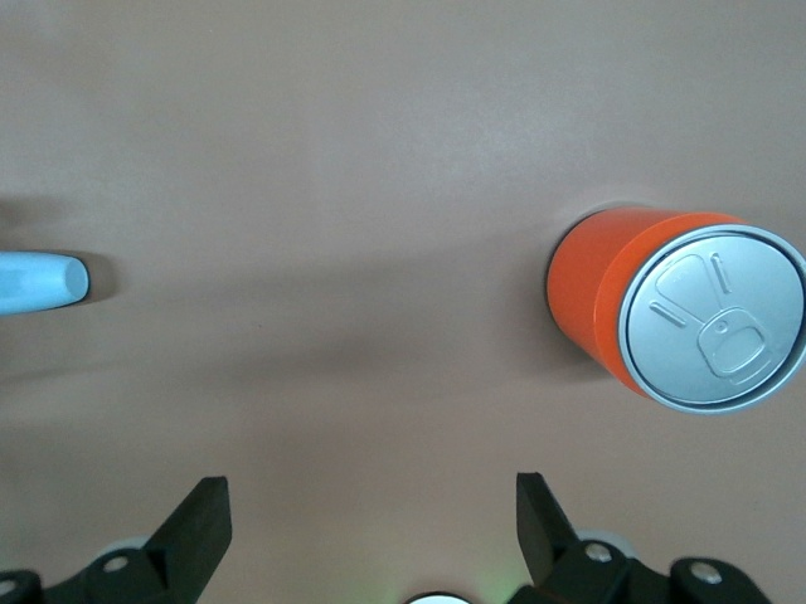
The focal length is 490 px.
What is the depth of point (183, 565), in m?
0.124
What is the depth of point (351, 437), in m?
0.649
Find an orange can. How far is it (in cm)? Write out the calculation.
Location: (684, 301)
Opposite edges: (669, 405), (684, 213)
Span in the image = √((684 - 669)² + (405 - 213)²) = 193 px
True span ≈ 16.6 cm
Depth = focal length × true span / span in the image = 490 × 16.6 / 193 = 42.1 cm
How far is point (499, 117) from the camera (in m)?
0.553
